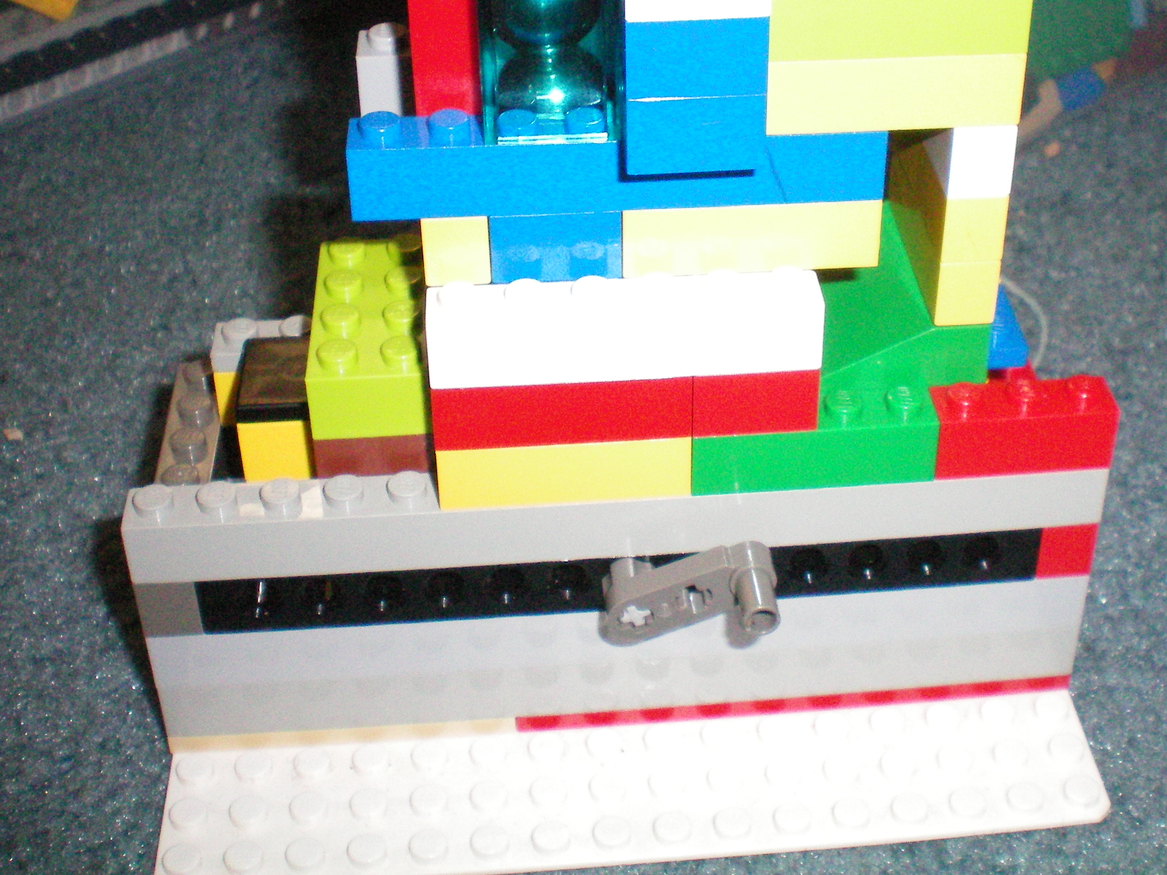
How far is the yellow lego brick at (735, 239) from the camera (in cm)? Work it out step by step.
Endpoints: (622, 243), (879, 232)
Actual size ≈ 3.2 cm
Apparent size = √((879 - 622)² + (243 - 232)²) = 257 px
Focal length ≈ 1800 px
Distance = focal length × actual size / apparent size = 1800 × 3.2 / 257 = 22.4 cm
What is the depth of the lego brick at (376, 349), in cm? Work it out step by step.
Endpoints: (360, 239), (369, 437)
Actual size ≈ 2.7 cm
Apparent size = √((369 - 360)² + (437 - 239)²) = 198 px
Distance = focal length × actual size / apparent size = 1800 × 2.7 / 198 = 24.5 cm
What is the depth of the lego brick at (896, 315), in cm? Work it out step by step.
Endpoints: (884, 201), (884, 392)
Actual size ≈ 2.6 cm
Apparent size = 392 - 201 = 191 px
Distance = focal length × actual size / apparent size = 1800 × 2.6 / 191 = 24.5 cm
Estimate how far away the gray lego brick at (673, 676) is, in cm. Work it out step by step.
Endpoints: (157, 693), (1077, 634)
Actual size ≈ 12.9 cm
Apparent size = √((1077 - 157)² + (693 - 634)²) = 922 px
Distance = focal length × actual size / apparent size = 1800 × 12.9 / 922 = 25.2 cm
